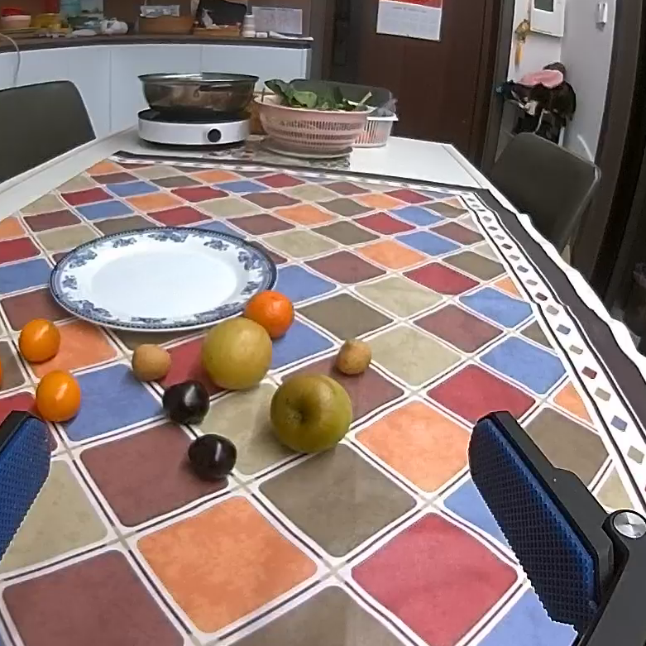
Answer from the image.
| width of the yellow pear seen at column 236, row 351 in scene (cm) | 4.8 |
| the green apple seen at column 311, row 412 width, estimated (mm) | 49 |
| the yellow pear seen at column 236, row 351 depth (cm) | 33.2 |
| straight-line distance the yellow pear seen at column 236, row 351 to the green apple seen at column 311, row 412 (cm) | 7.2 |
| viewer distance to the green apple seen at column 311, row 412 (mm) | 282 |
